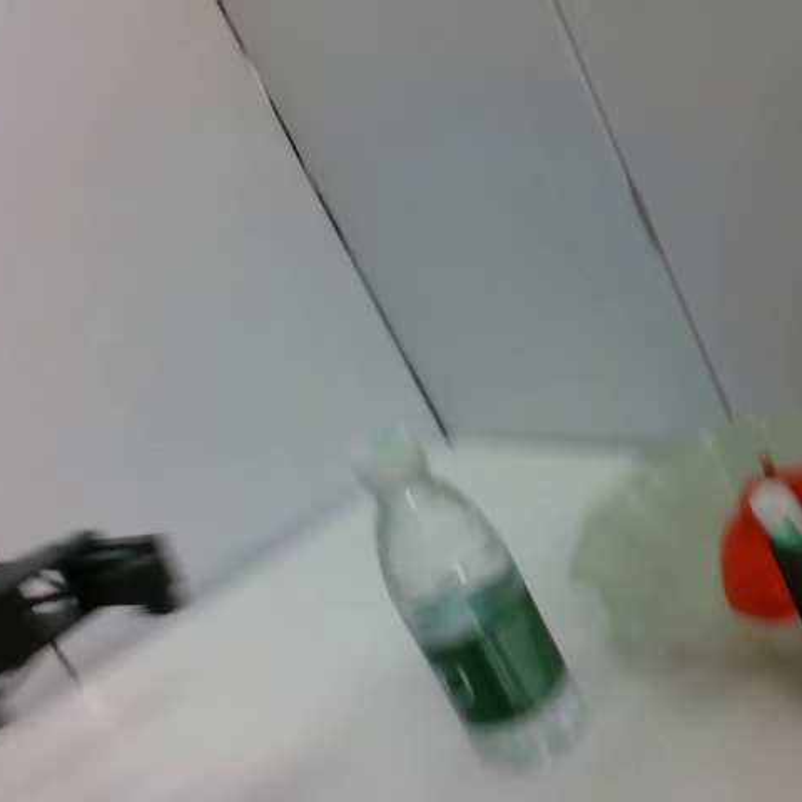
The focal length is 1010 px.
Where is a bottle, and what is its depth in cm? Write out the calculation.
Pixel: (470, 634)
Edges: (379, 448), (550, 756)
Size in the image = √((550 − 379)² + (756 − 448)²) = 352 px
True size ≈ 17.3 cm
Depth = focal length × true size ÷ size in the image = 1010 × 17.3 ÷ 352 = 49.6 cm
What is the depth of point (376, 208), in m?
0.880
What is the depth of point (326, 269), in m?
0.951
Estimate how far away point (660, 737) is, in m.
0.472
